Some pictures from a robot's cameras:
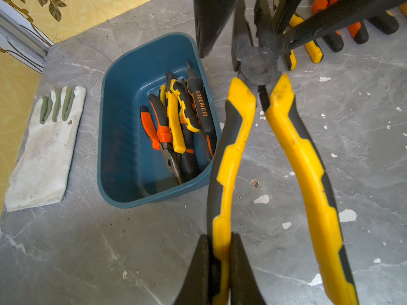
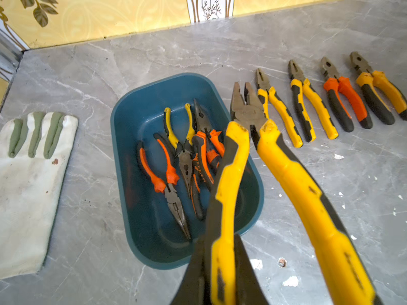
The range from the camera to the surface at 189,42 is 41.4 centimeters.
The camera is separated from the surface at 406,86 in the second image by 30.4 centimeters.
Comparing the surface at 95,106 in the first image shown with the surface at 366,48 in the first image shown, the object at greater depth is the surface at 95,106 in the first image shown.
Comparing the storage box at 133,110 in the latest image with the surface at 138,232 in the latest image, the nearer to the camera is the surface at 138,232 in the latest image.
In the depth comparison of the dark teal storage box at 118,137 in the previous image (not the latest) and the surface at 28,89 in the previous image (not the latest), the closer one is the dark teal storage box at 118,137 in the previous image (not the latest).
